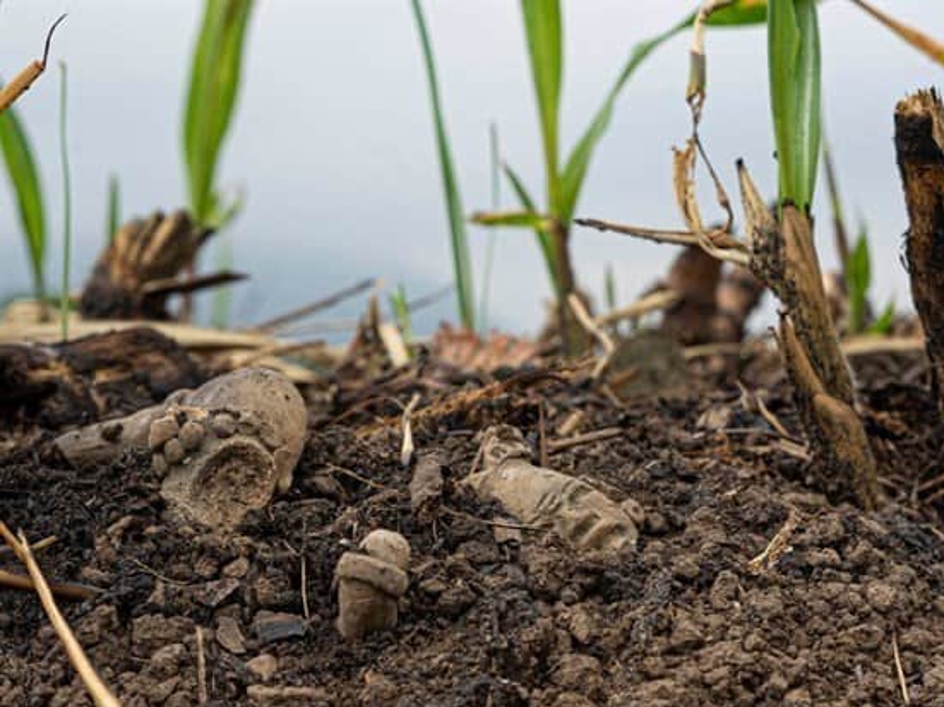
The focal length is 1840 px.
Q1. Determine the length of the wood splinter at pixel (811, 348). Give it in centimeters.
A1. 11.6 cm

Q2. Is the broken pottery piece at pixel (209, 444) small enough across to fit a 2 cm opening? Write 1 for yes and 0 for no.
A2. 0

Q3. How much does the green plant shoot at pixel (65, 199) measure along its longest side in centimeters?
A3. 10.2 cm

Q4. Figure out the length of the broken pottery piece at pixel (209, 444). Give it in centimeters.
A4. 7.0 cm

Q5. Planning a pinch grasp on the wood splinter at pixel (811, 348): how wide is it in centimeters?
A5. 1.8 cm

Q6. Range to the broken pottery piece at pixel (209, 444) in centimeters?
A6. 52.9 cm

